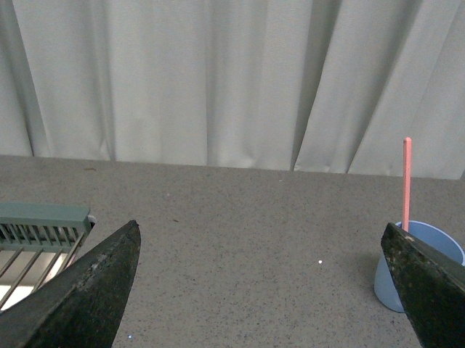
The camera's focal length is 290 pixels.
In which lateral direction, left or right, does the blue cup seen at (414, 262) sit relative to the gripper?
right
